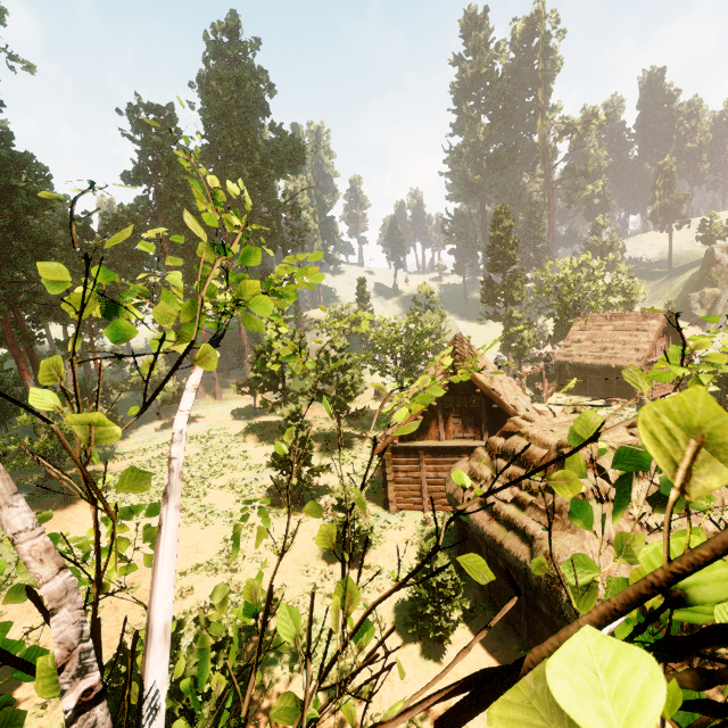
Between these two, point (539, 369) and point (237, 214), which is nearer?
point (237, 214)

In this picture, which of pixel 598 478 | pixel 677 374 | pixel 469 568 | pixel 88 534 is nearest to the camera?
pixel 469 568

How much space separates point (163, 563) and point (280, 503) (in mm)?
20729

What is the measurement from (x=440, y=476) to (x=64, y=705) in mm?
18440

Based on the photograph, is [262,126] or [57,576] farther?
[262,126]

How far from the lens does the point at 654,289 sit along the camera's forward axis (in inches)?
2773

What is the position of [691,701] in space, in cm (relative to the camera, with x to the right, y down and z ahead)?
(81, 84, 91)

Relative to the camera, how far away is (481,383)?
17.0 metres

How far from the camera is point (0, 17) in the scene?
77.1ft

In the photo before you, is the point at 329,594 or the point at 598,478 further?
the point at 329,594

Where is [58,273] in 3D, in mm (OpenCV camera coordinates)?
(-3115, -922, 3713)

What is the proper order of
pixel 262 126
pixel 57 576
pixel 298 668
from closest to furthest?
pixel 57 576
pixel 298 668
pixel 262 126

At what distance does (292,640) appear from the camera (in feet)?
6.77

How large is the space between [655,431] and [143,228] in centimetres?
5220

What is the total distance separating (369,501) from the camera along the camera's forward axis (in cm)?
2086

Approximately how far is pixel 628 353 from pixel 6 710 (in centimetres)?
4000

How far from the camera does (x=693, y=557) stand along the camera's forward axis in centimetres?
89

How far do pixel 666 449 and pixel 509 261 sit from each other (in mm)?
58096

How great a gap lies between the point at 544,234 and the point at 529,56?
38321mm

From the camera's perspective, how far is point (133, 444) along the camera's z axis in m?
34.9

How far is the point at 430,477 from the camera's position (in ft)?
61.4

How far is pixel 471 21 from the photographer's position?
79562 millimetres

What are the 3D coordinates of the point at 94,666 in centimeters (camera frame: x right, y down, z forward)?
(-107, 120, 144)
